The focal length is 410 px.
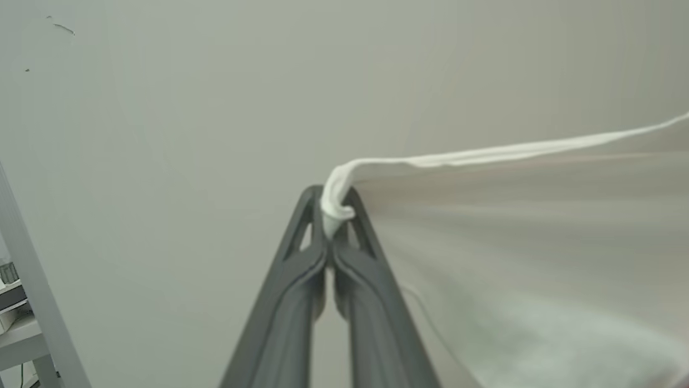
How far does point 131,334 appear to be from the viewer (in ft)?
1.28

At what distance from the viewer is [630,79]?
1.380 ft

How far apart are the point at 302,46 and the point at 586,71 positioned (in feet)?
0.93

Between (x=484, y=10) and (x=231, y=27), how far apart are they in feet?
0.79

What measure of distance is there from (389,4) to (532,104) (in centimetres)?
17.3

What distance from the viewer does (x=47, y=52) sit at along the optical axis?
12.94 inches

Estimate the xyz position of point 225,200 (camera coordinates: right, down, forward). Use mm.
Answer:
(-115, 6, 386)

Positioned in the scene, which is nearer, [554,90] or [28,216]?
[28,216]

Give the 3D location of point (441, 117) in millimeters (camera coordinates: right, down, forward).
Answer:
(94, -75, 403)

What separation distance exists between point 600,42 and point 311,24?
289 mm

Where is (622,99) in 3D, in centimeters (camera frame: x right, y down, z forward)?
(28.2, -9.6, 42.2)

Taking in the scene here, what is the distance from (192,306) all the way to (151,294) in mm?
42

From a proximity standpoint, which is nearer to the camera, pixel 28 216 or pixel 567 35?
pixel 28 216

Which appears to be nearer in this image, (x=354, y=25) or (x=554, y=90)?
(x=354, y=25)

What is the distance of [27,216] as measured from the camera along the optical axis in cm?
36.2

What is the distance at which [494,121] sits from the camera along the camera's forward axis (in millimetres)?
407

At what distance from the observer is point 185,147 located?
1.219 feet

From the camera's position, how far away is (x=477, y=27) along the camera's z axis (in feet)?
1.28

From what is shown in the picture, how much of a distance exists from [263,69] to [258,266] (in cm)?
19.0

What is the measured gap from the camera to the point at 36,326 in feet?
1.46

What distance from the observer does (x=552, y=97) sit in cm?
41.4
